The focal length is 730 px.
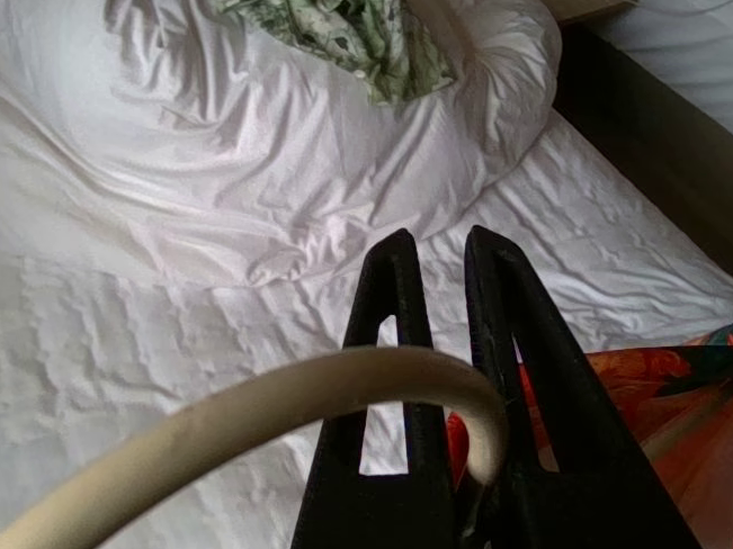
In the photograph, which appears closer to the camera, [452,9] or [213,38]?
[213,38]

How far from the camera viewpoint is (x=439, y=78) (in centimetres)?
109.7

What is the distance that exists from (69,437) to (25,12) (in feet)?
1.817

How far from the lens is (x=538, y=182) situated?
48.75 inches

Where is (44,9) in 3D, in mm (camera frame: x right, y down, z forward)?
(-412, -338, 941)

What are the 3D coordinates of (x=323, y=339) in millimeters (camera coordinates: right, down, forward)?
(-62, 93, 1038)

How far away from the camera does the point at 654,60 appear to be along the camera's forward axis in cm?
191.4

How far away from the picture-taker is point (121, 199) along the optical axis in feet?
3.496

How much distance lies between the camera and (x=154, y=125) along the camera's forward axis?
0.970m

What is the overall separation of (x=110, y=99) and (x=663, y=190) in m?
1.644

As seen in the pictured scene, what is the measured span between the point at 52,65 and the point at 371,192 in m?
0.459

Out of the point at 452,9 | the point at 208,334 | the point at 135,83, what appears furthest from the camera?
the point at 452,9

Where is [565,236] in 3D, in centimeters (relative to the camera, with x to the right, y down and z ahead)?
(31.2, -5.8, 115.0)

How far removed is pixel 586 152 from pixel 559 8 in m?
0.722

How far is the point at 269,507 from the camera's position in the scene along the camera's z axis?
0.876m

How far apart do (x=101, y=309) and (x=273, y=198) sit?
1.013 feet

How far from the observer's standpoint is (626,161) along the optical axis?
2187 millimetres

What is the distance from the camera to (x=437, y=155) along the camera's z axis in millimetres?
1108

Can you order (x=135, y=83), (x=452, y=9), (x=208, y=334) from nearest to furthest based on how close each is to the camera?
1. (x=135, y=83)
2. (x=208, y=334)
3. (x=452, y=9)

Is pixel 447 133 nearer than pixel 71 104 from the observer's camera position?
No

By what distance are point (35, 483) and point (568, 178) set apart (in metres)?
0.927

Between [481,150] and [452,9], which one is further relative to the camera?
[452,9]

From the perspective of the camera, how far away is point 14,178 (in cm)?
107.8
